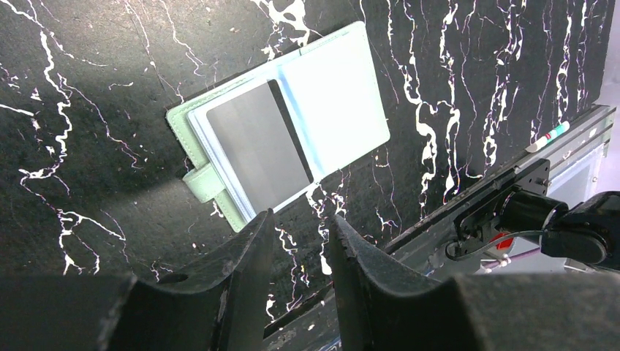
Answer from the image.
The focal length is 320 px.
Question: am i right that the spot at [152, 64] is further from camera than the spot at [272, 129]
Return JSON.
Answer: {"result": false}

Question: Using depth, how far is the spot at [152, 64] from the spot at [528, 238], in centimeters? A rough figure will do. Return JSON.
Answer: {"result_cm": 46}

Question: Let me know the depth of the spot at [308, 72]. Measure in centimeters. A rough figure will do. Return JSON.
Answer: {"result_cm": 22}

